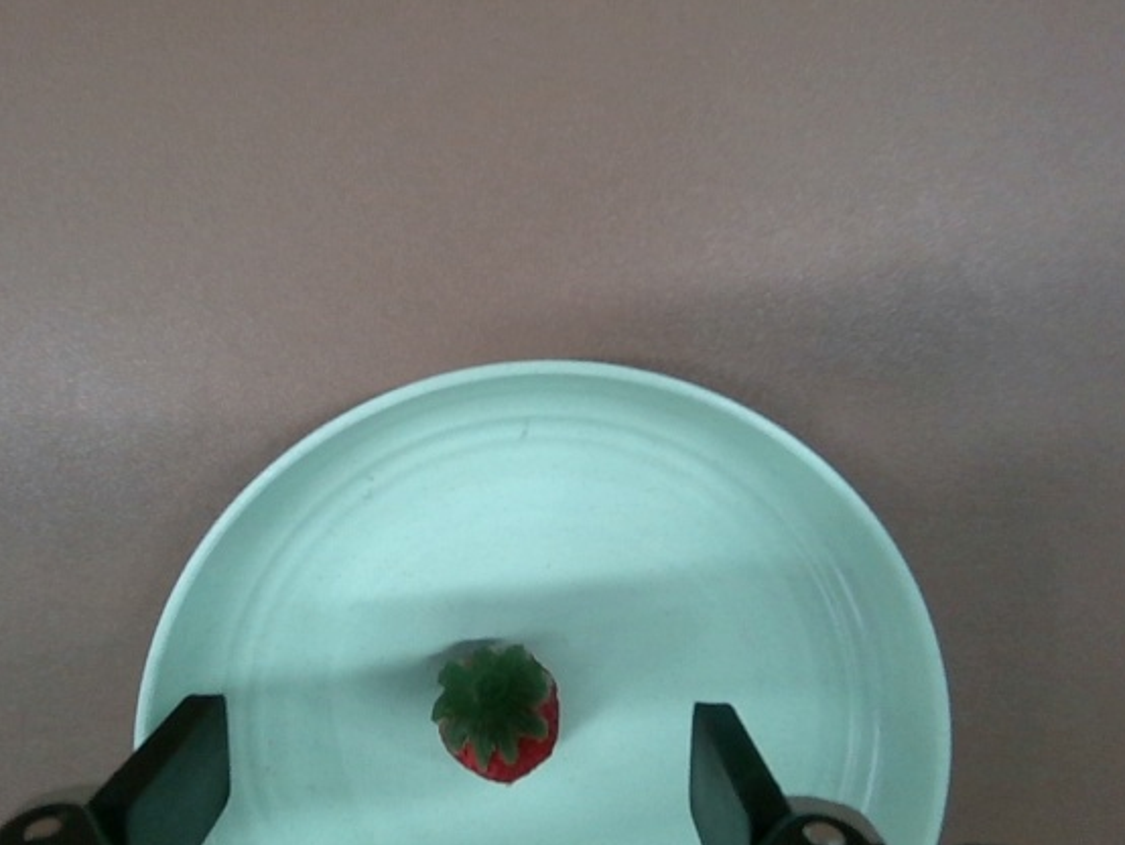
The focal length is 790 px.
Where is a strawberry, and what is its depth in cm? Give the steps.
Position in the image: (496, 707)
Edge pixels: (469, 652), (528, 770)
Size in pixels = √((528 - 469)² + (770 - 652)²) = 132 px
Physical size ≈ 3.1 cm
Depth = focal length · physical size / size in pixels = 790 · 3.1 / 132 = 18.6 cm
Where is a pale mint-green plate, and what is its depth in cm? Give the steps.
Position in the image: (610, 518)
Edge pixels: (155, 643), (935, 643)
Size in pixels = 935 - 155 = 780 px
Physical size ≈ 18.5 cm
Depth = focal length · physical size / size in pixels = 790 · 18.5 / 780 = 18.7 cm
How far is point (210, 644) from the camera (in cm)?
19.4
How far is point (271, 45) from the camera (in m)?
0.197
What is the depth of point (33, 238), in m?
0.199
